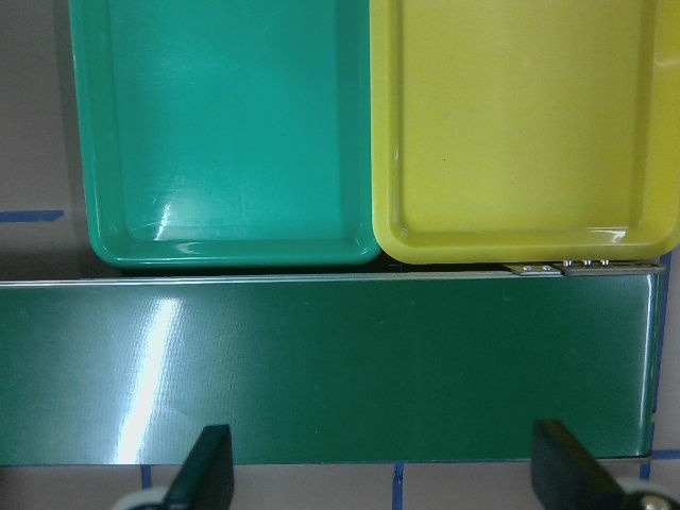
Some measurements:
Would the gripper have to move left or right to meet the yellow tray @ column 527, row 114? right
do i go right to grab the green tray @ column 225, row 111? no
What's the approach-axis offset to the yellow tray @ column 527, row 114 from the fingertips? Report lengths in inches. roughly 11.0 inches
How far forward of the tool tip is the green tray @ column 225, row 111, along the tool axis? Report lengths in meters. roughly 0.282 meters
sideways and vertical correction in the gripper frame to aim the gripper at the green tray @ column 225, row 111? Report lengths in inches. left by 4.4 inches, up by 5.9 inches
